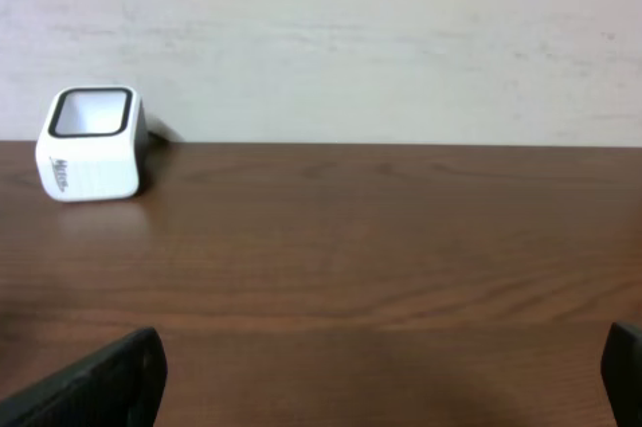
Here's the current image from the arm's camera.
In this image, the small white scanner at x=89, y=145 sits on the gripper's left.
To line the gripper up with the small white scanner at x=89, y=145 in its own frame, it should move 28.3 cm left and 4.9 cm down.
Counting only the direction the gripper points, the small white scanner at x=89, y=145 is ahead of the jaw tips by 33.5 cm.
